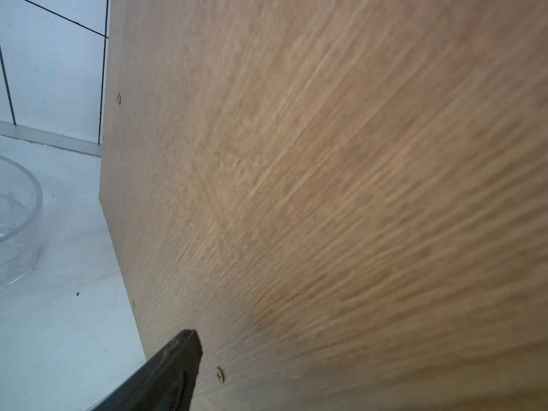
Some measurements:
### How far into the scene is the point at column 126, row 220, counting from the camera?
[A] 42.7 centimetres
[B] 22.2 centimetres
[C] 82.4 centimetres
[B]

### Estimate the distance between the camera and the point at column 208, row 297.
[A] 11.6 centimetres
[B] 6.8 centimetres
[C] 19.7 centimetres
[A]

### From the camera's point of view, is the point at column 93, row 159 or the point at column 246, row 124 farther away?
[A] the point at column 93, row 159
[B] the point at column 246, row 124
[A]

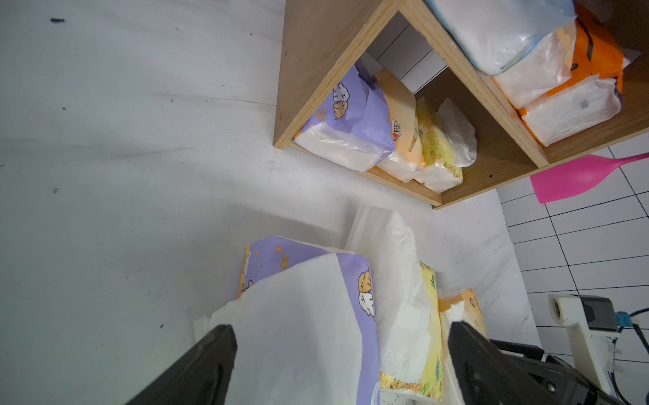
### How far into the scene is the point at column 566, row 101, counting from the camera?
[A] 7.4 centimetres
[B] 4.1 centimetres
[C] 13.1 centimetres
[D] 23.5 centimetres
[D]

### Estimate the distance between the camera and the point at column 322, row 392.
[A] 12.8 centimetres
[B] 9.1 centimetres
[A]

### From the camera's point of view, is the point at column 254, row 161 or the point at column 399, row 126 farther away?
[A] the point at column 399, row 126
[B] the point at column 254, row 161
[A]

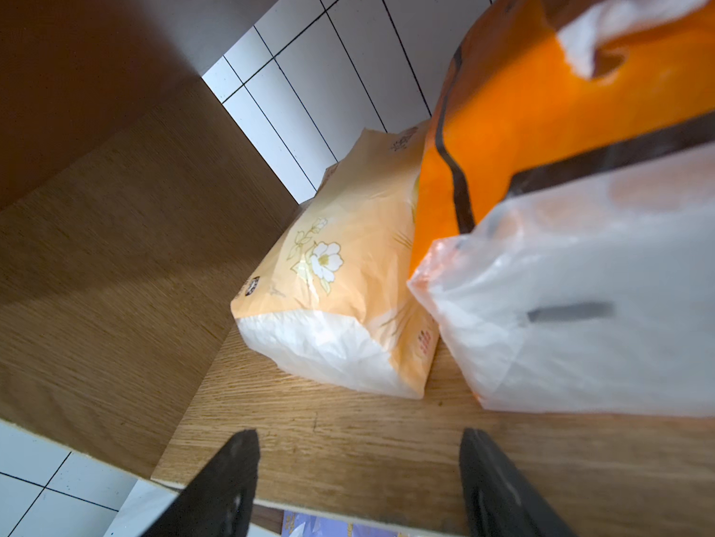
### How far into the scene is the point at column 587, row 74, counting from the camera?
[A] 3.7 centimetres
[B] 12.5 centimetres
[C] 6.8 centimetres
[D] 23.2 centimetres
[C]

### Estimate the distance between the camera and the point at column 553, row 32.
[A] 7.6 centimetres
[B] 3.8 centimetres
[A]

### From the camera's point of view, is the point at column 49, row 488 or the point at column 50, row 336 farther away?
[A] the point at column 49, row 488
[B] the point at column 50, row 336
[A]

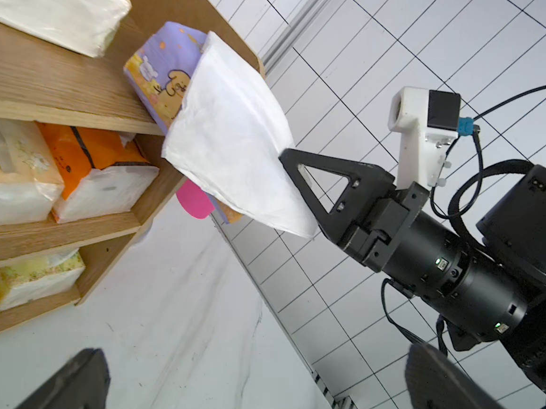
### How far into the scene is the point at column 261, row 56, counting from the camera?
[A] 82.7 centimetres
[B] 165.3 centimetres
[A]

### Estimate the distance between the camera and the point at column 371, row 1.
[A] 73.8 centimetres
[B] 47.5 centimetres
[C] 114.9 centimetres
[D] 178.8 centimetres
[A]

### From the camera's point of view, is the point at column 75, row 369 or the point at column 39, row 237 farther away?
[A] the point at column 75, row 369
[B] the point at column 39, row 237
[B]

